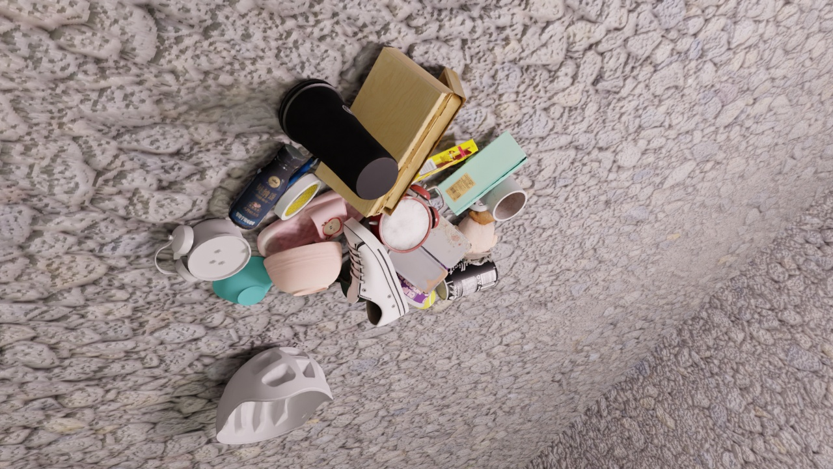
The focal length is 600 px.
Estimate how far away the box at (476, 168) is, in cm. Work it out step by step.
Edges: (445, 202), (518, 144)
Physical size across the view ≈ 18.8 cm
Apparent size = √((518 - 445)² + (202 - 144)²) = 93 px
Distance = focal length × physical size / apparent size = 600 × 18.8 / 93 = 121.3 cm
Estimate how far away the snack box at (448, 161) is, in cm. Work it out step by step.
Edges: (413, 180), (478, 150)
Physical size across the view ≈ 13.4 cm
Apparent size = √((478 - 413)² + (180 - 150)²) = 72 px
Distance = focal length × physical size / apparent size = 600 × 13.4 / 72 = 111.7 cm
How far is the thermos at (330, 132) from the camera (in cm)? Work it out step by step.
Edges: (289, 89), (383, 195)
Physical size across the view ≈ 21.0 cm
Apparent size = √((383 - 289)² + (195 - 89)²) = 142 px
Distance = focal length × physical size / apparent size = 600 × 21.0 / 142 = 88.7 cm
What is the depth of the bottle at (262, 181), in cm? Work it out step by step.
Edges: (296, 148), (235, 224)
Physical size across the view ≈ 16.1 cm
Apparent size = √((296 - 235)² + (224 - 148)²) = 97 px
Distance = focal length × physical size / apparent size = 600 × 16.1 / 97 = 99.6 cm
